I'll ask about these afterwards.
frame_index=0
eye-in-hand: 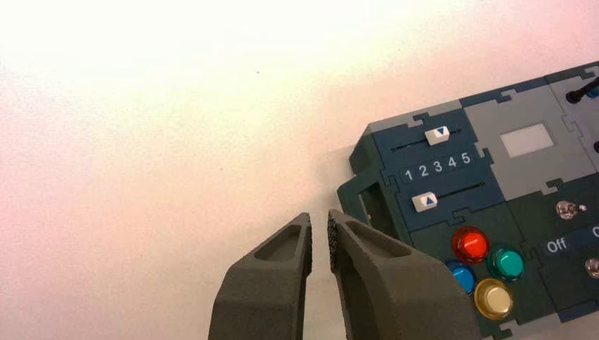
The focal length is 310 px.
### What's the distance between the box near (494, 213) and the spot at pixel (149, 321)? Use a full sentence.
The segment joining the box near (494, 213) and the spot at pixel (149, 321) has a length of 37.0 centimetres.

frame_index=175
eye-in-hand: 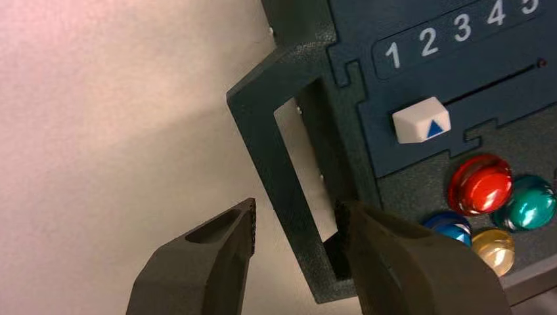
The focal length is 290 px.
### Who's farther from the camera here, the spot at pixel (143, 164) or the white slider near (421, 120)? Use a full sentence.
Of the spot at pixel (143, 164) and the white slider near (421, 120), the camera is farther from the spot at pixel (143, 164).

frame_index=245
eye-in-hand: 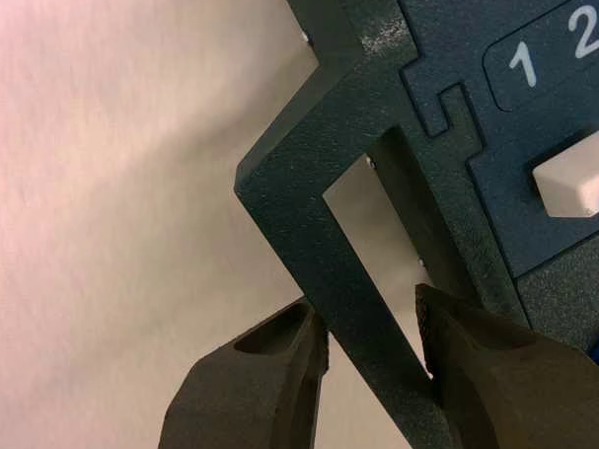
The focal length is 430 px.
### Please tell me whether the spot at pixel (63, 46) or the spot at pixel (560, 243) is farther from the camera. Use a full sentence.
Looking at the spot at pixel (63, 46) and the spot at pixel (560, 243), the one further back is the spot at pixel (63, 46).

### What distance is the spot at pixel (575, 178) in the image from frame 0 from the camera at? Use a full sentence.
Along the camera's viewing axis, the spot at pixel (575, 178) in the image from frame 0 is 29.1 centimetres out.

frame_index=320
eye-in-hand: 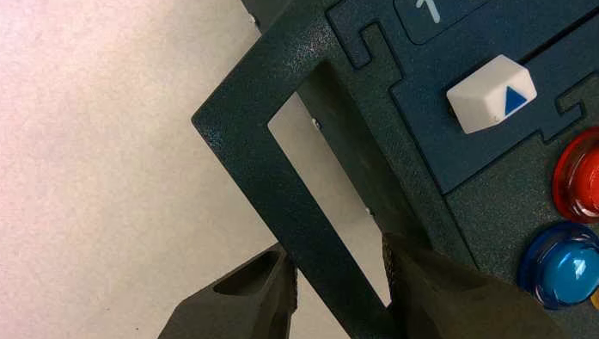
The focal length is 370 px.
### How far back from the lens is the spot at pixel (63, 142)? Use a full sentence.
The spot at pixel (63, 142) appears at a camera distance of 21.8 centimetres.

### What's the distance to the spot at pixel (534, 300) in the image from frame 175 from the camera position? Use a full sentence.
The estimated depth of the spot at pixel (534, 300) in the image from frame 175 from the camera is 44.6 centimetres.

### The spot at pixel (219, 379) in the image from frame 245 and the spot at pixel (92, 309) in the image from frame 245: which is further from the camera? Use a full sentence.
Given the spot at pixel (219, 379) in the image from frame 245 and the spot at pixel (92, 309) in the image from frame 245, the farther one from the lens is the spot at pixel (92, 309) in the image from frame 245.

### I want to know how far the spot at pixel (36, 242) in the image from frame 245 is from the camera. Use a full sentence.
Seen from the camera, the spot at pixel (36, 242) in the image from frame 245 lies at a depth of 17.5 centimetres.

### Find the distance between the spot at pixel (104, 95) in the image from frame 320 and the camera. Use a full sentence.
The camera sees the spot at pixel (104, 95) in the image from frame 320 at a depth of 21.3 centimetres.

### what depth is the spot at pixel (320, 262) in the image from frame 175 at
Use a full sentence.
Relative to the camera, the spot at pixel (320, 262) in the image from frame 175 sits at a depth of 14.2 centimetres.

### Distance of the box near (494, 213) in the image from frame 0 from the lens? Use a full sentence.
From where the picture was taken, the box near (494, 213) in the image from frame 0 is about 28.1 centimetres away.

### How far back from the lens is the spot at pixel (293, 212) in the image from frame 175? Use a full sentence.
The distance between the lens and the spot at pixel (293, 212) in the image from frame 175 is 13.1 centimetres.

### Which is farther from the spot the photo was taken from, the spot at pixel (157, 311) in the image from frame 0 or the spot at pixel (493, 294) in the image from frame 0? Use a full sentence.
Ranking the spot at pixel (157, 311) in the image from frame 0 and the spot at pixel (493, 294) in the image from frame 0 by depth, the farther comes out as the spot at pixel (157, 311) in the image from frame 0.

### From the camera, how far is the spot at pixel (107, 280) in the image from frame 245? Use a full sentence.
The camera depth at the spot at pixel (107, 280) in the image from frame 245 is 18.4 centimetres.

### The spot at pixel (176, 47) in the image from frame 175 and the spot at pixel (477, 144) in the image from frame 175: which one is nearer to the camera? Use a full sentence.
From the camera's viewpoint, the closer of the spot at pixel (176, 47) in the image from frame 175 and the spot at pixel (477, 144) in the image from frame 175 is the spot at pixel (477, 144) in the image from frame 175.

